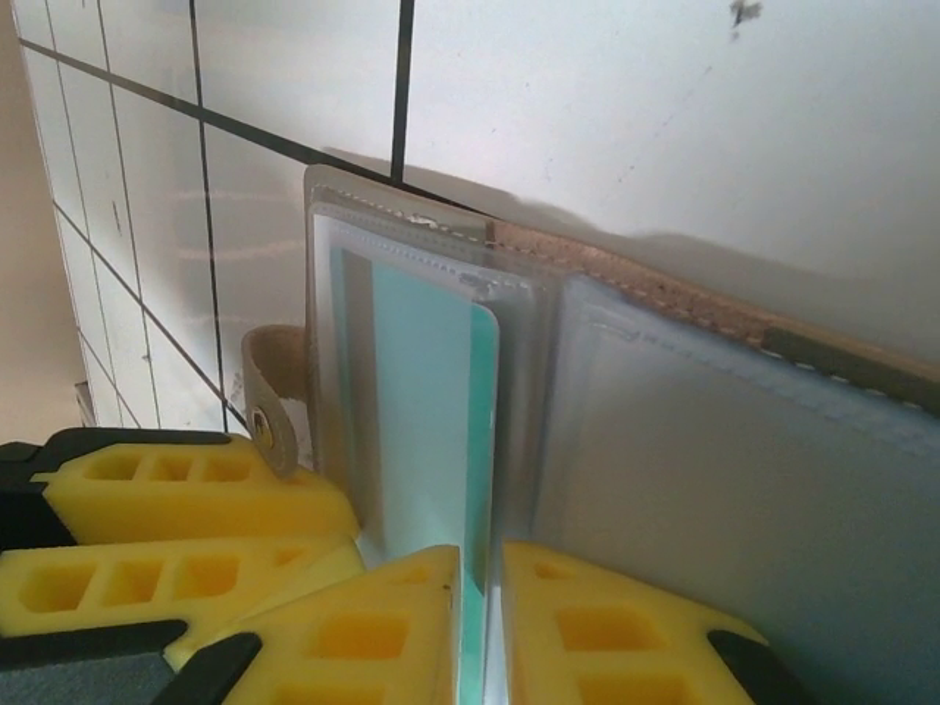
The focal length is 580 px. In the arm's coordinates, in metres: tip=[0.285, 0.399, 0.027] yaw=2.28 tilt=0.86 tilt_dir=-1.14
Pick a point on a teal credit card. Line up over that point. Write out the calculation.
Teal credit card: at (419, 345)
Where the gripper would land: (499, 563)
Offset right in the picture ≈ -0.018 m
Offset up in the picture ≈ 0.035 m
Picture right, in the arm's axes = (cos(yaw), sin(yaw)) = (cos(2.28), sin(2.28)) = (-0.651, 0.759)
Picture up, in the arm's axes = (-sin(yaw), cos(yaw)) = (-0.759, -0.651)
Move = offset right × picture right + offset up × picture up = -0.018 × (-0.651, 0.759) + 0.035 × (-0.759, -0.651) = (-0.015, -0.036) m
New position = tip + move = (0.285, 0.399) + (-0.015, -0.036) = (0.270, 0.363) m
Distance to move = √((-0.015)² + (-0.036)²) = 0.039 m
Lined up before the move (within 0.02 m)? 0.039 ≥ 0.02, so no
